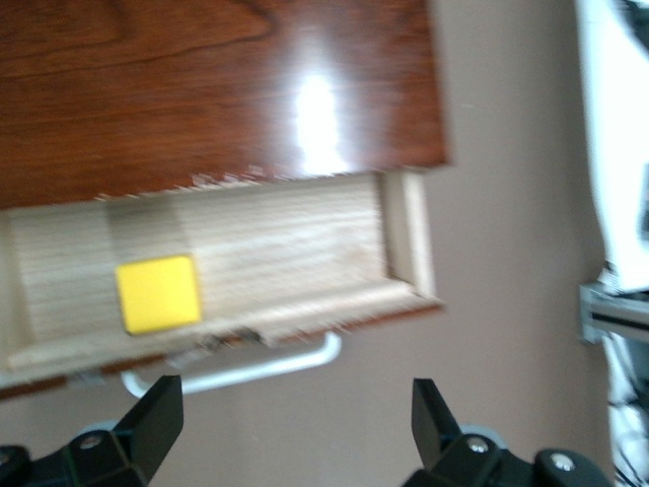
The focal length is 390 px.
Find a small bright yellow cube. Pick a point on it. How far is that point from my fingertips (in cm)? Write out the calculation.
Where the fingertips would meet: at (301, 388), depth ≈ 16.4 cm
Small bright yellow cube: at (158, 288), depth ≈ 30.1 cm
Forward = object depth − fingertip depth = 30.1 − 16.4 = 13.7 cm
Right of the fingertips ≈ -11.9 cm
Down from the fingertips ≈ -2.6 cm
Straight-line distance = √(forward² + right² + down²) = √(13.7² + (-11.9)² + (-2.6)²) = 18.3 cm
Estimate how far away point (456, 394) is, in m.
0.525
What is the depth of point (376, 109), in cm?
27.1
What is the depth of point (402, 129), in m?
0.275
